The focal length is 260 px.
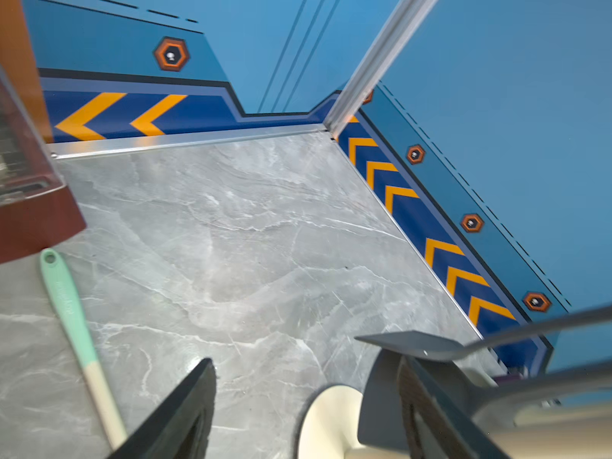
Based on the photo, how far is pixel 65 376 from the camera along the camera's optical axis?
0.738ft

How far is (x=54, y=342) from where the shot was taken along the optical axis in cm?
23.2

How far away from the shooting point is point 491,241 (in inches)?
22.50

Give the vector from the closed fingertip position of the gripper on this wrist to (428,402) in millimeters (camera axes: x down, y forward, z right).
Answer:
(-4, -24, 33)

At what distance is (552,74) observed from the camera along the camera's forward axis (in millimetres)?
437

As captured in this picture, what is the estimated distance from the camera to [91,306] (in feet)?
0.844

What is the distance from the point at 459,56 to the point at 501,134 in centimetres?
17.2

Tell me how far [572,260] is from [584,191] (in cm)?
12.6

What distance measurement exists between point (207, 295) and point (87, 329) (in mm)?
113

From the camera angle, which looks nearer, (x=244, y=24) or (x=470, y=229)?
(x=244, y=24)

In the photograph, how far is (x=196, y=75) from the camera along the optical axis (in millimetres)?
383

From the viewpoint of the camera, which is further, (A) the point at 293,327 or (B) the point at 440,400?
(A) the point at 293,327

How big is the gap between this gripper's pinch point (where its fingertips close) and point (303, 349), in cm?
26.9

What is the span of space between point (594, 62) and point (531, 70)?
0.258 feet

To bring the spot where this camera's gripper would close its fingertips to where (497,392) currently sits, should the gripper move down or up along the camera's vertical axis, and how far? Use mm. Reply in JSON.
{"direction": "down", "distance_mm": 60}

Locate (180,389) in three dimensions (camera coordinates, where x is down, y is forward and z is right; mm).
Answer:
(44, 76, -37)

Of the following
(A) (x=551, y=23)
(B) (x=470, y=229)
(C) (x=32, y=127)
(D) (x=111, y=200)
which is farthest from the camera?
(B) (x=470, y=229)

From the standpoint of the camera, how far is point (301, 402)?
1.022ft

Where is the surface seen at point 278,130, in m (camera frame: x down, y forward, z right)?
(-0.207, 0.570, -0.061)

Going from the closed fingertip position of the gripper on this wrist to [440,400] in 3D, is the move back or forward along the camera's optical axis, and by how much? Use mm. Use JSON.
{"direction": "back", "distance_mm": 23}

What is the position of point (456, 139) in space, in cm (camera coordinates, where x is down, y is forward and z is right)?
(-18.7, 55.9, 33.3)

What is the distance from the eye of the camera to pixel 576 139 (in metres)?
0.441

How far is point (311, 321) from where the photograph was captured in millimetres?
372

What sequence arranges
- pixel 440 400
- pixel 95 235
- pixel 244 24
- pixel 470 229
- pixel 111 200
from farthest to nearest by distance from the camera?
pixel 470 229 → pixel 244 24 → pixel 111 200 → pixel 95 235 → pixel 440 400

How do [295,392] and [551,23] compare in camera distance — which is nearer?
[295,392]

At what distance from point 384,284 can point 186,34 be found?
1.575 ft

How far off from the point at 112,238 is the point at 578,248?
761mm
